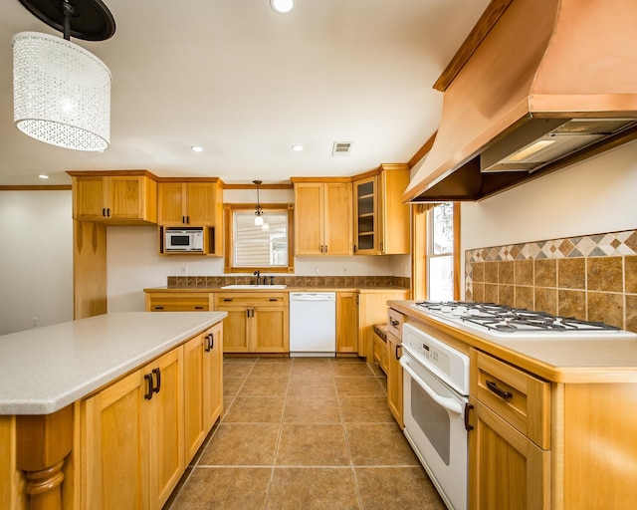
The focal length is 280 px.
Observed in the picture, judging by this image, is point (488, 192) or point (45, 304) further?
point (45, 304)

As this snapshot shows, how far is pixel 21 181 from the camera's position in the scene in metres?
4.04

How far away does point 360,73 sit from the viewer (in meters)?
1.71

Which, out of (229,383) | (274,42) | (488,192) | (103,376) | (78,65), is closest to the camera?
(103,376)

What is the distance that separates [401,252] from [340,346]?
4.66 feet

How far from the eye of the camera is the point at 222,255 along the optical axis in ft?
13.1

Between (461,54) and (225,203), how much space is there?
11.5 feet

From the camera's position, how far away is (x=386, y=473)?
1604mm

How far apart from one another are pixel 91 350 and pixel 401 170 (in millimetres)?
3303

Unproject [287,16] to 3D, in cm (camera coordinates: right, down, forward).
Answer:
(-15, -112, 130)

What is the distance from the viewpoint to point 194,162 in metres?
3.29

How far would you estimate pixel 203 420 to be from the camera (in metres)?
1.75

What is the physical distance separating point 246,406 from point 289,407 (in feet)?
1.20

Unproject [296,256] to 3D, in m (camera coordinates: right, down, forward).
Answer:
(-0.32, 0.02, 4.00)

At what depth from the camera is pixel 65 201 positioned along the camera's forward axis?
14.1 ft

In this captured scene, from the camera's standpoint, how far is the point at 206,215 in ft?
12.7

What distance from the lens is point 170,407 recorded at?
134 cm

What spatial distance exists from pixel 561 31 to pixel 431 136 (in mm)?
1830

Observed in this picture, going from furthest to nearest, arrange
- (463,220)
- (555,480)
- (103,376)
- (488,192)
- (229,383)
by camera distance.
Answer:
(229,383) → (463,220) → (488,192) → (103,376) → (555,480)

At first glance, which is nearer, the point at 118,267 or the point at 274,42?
the point at 274,42

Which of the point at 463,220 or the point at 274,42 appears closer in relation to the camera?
the point at 274,42

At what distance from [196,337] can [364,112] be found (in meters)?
2.01

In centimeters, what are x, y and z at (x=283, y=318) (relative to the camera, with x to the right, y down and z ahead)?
(-46, 82, 361)
